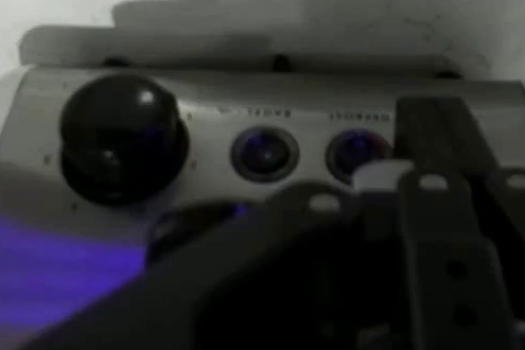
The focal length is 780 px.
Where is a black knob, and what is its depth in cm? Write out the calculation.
Position in the image: (124, 135)
Edges: (124, 74), (124, 204)
Span in the image = 204 - 74 = 130 px
Physical span ≈ 3.0 cm
Distance from the camera = focal length · physical span / span in the image = 780 · 3.0 / 130 = 18.0 cm
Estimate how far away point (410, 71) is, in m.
0.23
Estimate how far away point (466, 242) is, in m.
0.10
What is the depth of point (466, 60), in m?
0.23
